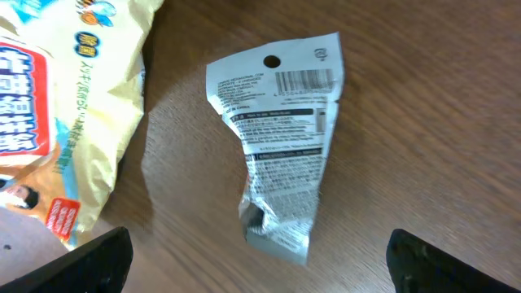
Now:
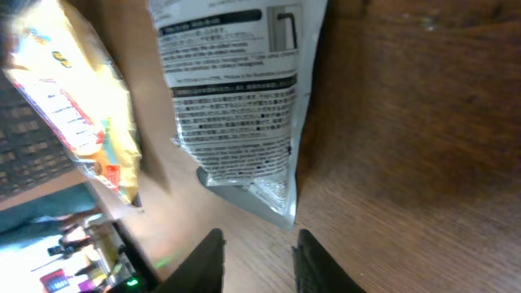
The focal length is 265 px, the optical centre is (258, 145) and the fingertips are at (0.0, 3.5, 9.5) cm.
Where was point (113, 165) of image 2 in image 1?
[68, 199]
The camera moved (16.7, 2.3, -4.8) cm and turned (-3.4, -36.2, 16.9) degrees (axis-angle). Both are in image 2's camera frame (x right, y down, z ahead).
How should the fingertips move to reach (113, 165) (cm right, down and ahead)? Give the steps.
Match in image 1: (68, 199)
Lens distortion: small
With the camera's turn undone = (68, 199) rotated by (3.4, 36.2, -16.9) degrees = (276, 195)
Shift in x = 276 − 113 = 163 px
Pixels from centre = 276 − 258 = 18 px
Depth = (focal length × move right − pixels from centre × move ahead) ÷ shift = (265 × 16.7 − 18 × (-4.8)) ÷ 163 = (4425.5 − (-86.4)) ÷ 163 = 4511.9 ÷ 163 = 27.7 cm
Right of the camera = (x − centre x) × depth ÷ focal length = (113 − 258) × 27.7 ÷ 265 = -15.2 cm
Down from the camera = (y − centre y) × depth ÷ focal length = (165 − 145) × 27.7 ÷ 265 = 2.1 cm
Offset = (right, down, depth) − fingertips = (-15.2, 2.1, 27.7) − (0.0, 3.5, 9.5) = (-15.2, -1.4, 18.2) cm
Between the fingers? no
